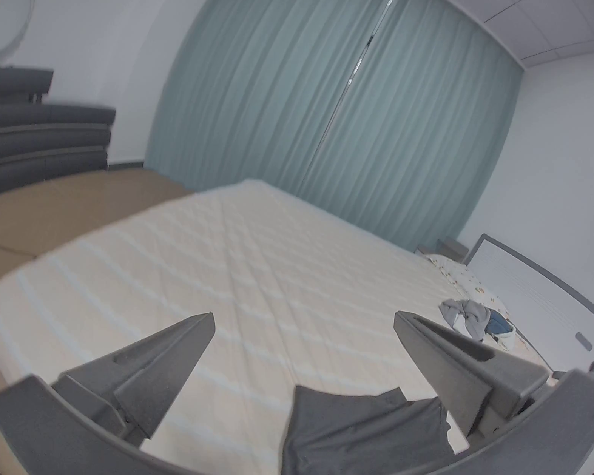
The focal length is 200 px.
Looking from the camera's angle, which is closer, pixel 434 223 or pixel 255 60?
pixel 255 60

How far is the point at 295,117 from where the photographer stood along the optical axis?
141.0 cm

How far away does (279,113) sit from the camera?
4.598ft

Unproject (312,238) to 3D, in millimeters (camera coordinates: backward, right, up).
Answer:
(-827, 64, -4)

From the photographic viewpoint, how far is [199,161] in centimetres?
160.4

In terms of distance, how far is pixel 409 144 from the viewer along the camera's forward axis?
1403mm

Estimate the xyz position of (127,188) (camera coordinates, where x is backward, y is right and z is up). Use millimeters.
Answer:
(-1190, -1307, 351)

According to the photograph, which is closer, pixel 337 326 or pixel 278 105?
pixel 337 326

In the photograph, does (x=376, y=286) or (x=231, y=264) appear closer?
(x=231, y=264)

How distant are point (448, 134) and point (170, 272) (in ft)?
6.93

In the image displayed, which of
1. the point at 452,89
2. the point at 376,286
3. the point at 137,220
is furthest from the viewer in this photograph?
the point at 452,89

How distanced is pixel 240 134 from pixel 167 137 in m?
0.78

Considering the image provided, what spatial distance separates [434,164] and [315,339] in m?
1.81

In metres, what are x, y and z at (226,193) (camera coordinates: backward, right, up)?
(-0.852, -0.323, 0.195)

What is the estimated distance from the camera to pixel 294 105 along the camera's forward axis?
53.98 inches

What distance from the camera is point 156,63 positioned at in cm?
109.4

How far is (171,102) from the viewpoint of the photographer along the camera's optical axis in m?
1.40

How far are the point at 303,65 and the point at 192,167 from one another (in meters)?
1.31

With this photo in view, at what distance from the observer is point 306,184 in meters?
1.62

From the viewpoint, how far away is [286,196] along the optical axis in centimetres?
128.2

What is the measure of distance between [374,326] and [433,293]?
0.60 meters

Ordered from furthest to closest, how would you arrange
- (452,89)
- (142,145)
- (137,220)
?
(142,145)
(452,89)
(137,220)

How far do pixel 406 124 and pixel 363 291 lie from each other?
1.50 meters
